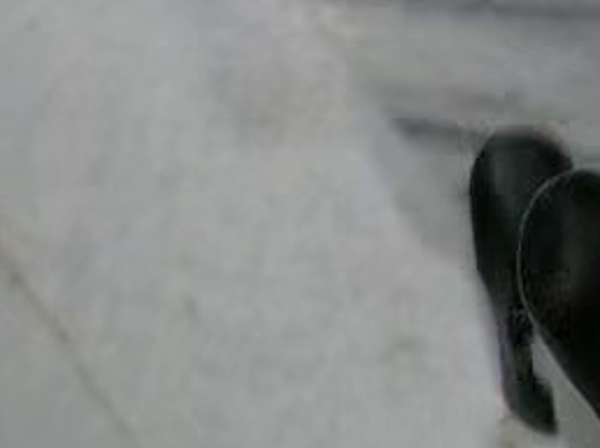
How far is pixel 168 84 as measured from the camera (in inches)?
25.94

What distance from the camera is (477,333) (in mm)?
644

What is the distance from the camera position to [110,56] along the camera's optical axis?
66.3 centimetres

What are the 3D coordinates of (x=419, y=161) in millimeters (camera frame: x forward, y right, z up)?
(644, 79, 43)

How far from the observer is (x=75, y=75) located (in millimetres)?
666

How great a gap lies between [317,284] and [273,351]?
0.183ft

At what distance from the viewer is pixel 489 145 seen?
639 millimetres

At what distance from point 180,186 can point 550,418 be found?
28.9 centimetres

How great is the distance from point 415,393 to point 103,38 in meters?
0.327

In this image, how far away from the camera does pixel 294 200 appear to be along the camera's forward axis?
0.653 m

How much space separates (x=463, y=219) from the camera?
64.2 centimetres

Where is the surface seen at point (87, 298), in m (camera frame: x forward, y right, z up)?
(0.673, -0.153, -0.053)

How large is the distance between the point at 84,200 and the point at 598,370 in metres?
0.603

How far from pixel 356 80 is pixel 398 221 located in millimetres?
100

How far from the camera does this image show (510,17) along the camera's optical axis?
0.634 meters

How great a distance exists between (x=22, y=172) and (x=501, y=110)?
0.339 m

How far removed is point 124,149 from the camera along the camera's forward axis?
2.181ft

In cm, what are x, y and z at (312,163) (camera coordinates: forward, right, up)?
(65.1, 0.8, 4.2)
